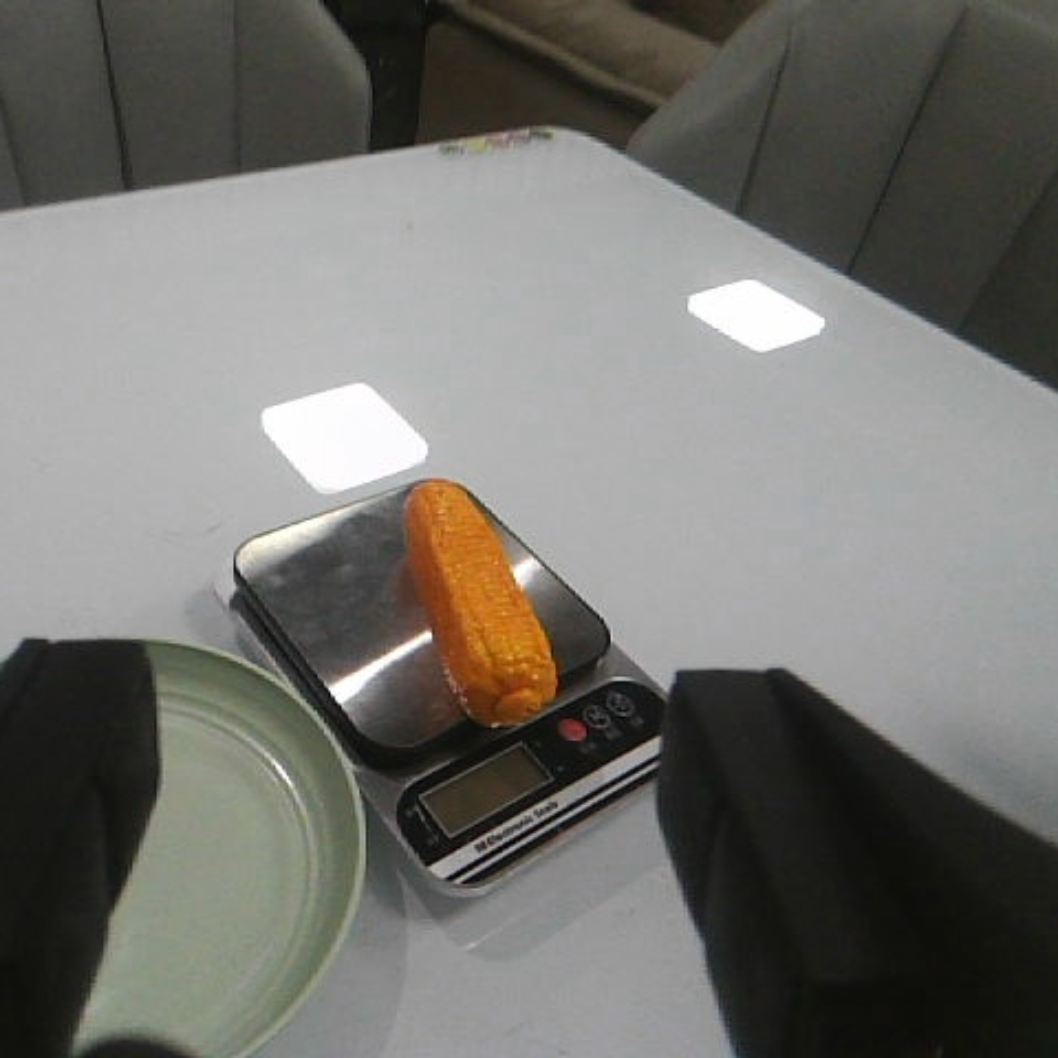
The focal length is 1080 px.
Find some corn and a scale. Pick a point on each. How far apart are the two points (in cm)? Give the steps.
Corn: at (490, 638), depth ≈ 42.7 cm
Scale: at (474, 799), depth ≈ 43.0 cm
Difference in the image plane ≈ 6.5 cm
Depth difference = 43.0 - 42.7 = 0.3 cm
Total distance = √(difference in the image plane² + depth difference²) = √(6.5² + 0.3²) = 6.5 cm
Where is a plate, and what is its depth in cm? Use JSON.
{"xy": [234, 909], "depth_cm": 40.0}
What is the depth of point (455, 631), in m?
0.439
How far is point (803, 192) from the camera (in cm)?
112.8
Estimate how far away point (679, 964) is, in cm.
41.1
